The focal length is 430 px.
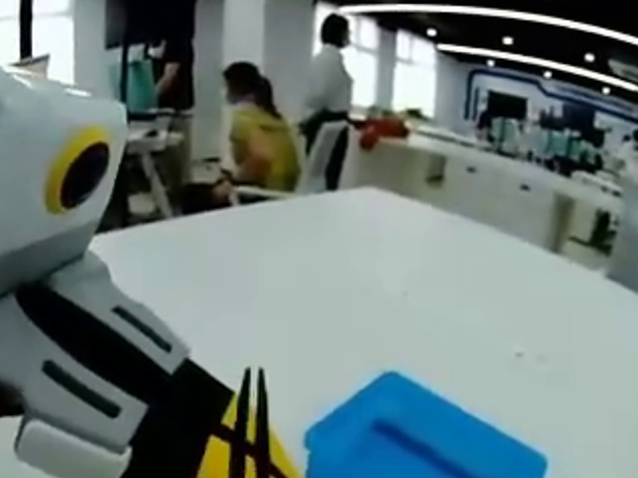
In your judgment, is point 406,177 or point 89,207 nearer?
point 89,207

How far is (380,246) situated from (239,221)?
11.20 inches

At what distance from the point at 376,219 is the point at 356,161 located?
2253 mm

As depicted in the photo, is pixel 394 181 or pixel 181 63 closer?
pixel 181 63

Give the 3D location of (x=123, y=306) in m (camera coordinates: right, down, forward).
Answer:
(-0.071, 0.024, 0.142)

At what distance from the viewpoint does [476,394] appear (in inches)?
16.51

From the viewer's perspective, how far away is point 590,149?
423.2cm

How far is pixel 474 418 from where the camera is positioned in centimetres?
30.7

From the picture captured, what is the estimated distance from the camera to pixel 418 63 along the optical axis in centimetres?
596.6

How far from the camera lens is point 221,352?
0.437 meters

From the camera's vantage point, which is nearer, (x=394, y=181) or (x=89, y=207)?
(x=89, y=207)

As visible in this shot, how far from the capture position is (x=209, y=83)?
14.718 ft

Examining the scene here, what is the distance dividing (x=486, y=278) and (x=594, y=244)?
4281mm

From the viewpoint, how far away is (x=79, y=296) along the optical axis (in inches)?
5.05

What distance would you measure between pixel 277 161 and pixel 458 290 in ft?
4.507

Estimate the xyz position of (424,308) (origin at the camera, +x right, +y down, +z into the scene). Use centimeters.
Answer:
(15.4, 9.6, 59.6)

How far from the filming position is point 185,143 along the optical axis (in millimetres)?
2541
